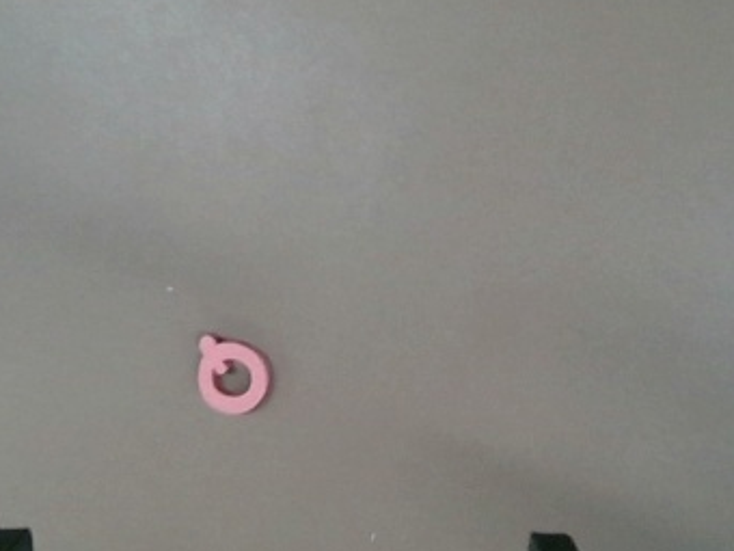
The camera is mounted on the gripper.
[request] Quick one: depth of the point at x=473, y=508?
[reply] 377 millimetres
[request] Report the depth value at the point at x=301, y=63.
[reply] 371 millimetres
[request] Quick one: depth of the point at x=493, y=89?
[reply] 361 millimetres
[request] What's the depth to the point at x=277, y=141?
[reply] 376 millimetres
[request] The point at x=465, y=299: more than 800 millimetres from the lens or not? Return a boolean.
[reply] False
